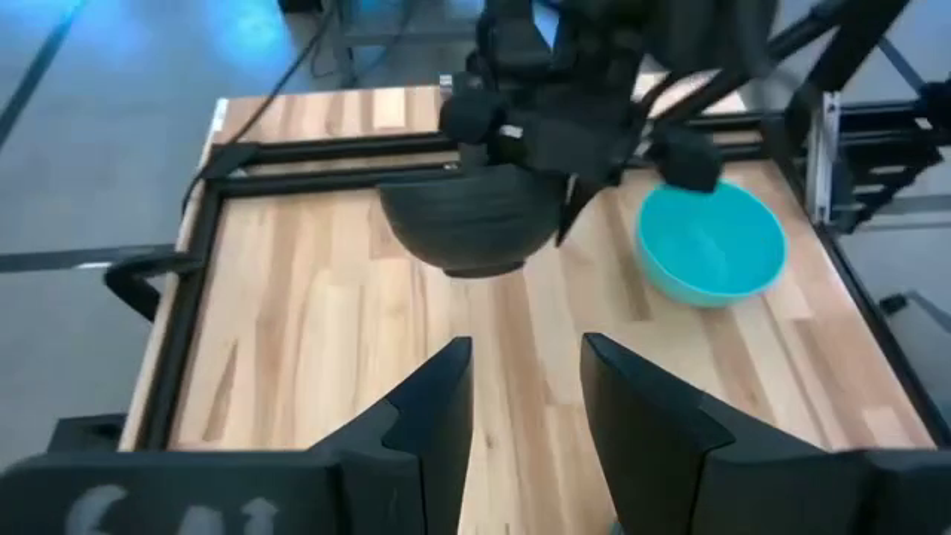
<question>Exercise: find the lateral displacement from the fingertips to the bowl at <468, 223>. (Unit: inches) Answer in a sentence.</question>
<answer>The side offset from the fingertips to the bowl at <468, 223> works out to 0.7 inches left.</answer>
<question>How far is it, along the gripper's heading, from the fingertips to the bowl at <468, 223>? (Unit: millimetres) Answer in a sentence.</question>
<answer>The fingertips would draw level with the bowl at <468, 223> after a forward move of 186 millimetres.</answer>
